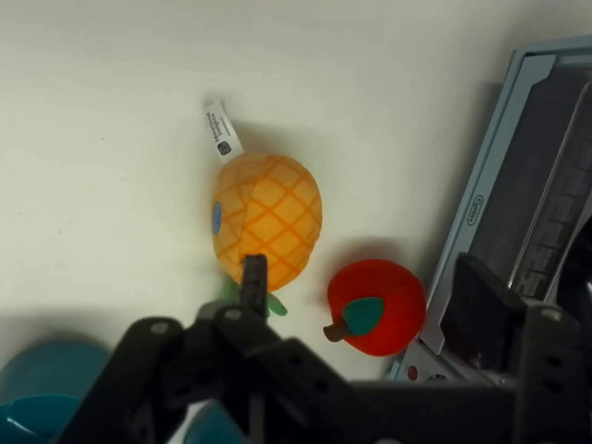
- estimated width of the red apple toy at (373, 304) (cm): 7.4
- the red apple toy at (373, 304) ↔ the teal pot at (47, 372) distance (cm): 23.6
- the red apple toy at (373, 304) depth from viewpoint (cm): 32.8
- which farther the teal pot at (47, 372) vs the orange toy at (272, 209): teal pot
